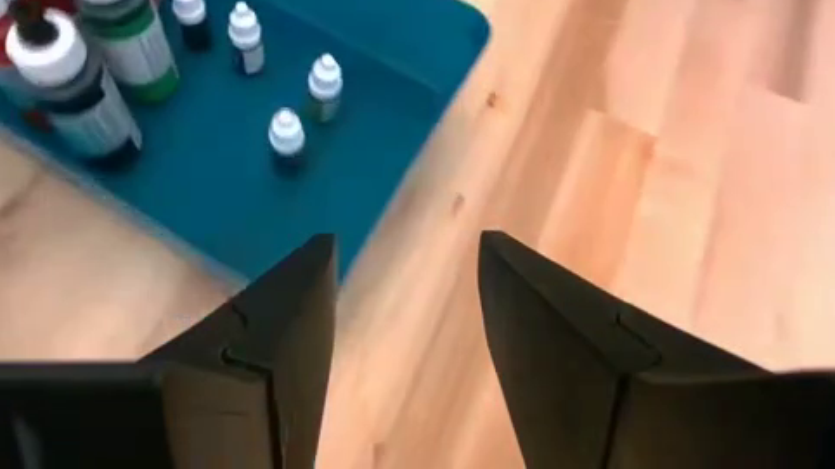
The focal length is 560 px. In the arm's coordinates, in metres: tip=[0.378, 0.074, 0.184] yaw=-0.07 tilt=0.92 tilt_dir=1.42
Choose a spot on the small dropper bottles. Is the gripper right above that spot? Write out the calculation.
Small dropper bottles: at (284, 135)
Spot straight below the gripper: (341, 411)
Error right in the image ≈ -0.035 m
Error up in the image ≈ 0.124 m
Image right, in the arm's axes = (cos(yaw), sin(yaw)) = (cos(-0.07), sin(-0.07)) = (0.998, -0.070)
Image up, in the arm's axes = (-sin(yaw), cos(yaw)) = (0.070, 0.998)
Move = error right × image right + error up × image up = -0.035 × (0.998, -0.070) + 0.124 × (0.070, 0.998) = (-0.026, 0.126) m
New position = tip + move = (0.378, 0.074) + (-0.026, 0.126) = (0.352, 0.200) m
Length of the move = √((-0.026)² + 0.126²) = 0.129 m
Lined up (within 0.02 m)? 0.129 ≥ 0.02, so no
